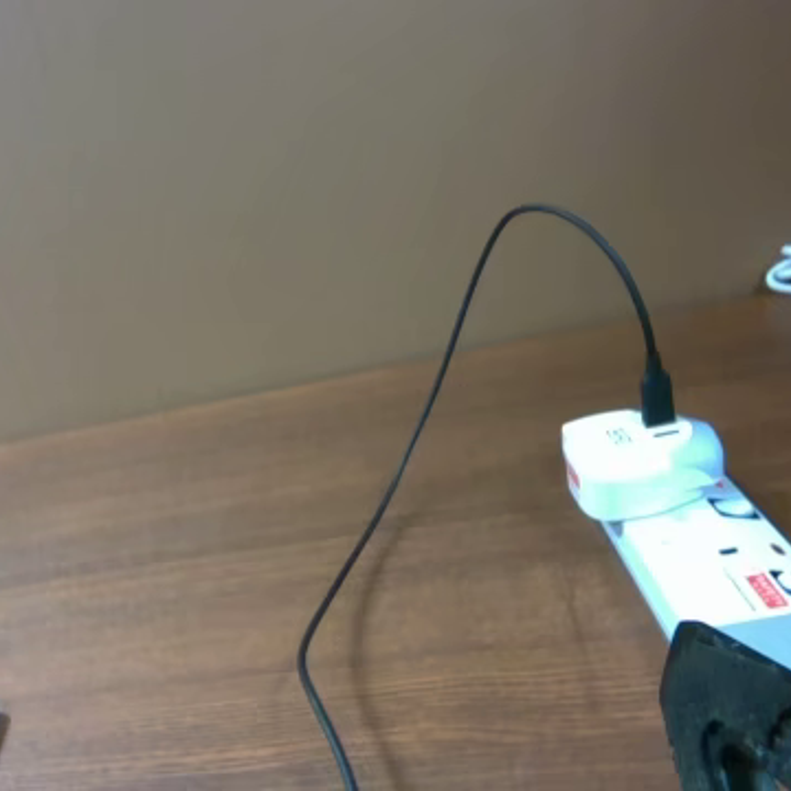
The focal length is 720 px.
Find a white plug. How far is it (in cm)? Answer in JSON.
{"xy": [642, 469], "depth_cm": 33.1}
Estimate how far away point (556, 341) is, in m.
0.595
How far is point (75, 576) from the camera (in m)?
0.459
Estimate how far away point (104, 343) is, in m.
0.640
